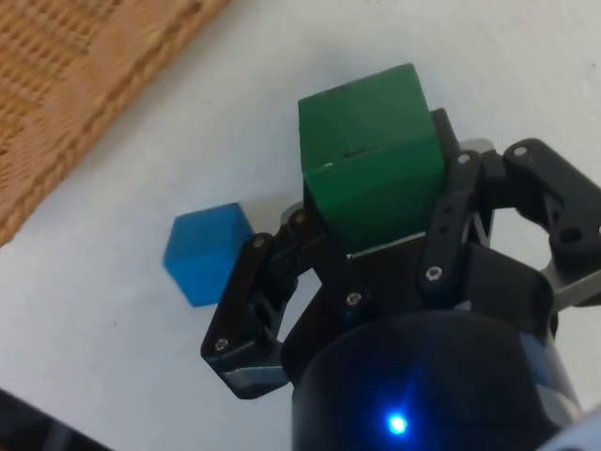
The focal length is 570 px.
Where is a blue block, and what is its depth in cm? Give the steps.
Pixel: (208, 239)
Edges: (182, 289), (224, 205)
Apparent size = √((224 - 182)² + (289 - 205)²) = 94 px
Physical size ≈ 6.6 cm
Depth = focal length × physical size / apparent size = 570 × 6.6 / 94 = 40.0 cm
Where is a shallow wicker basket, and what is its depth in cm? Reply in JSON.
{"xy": [78, 58], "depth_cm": 32.1}
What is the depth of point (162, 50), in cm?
26.0
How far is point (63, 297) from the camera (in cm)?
48.1
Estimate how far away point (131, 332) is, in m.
0.511
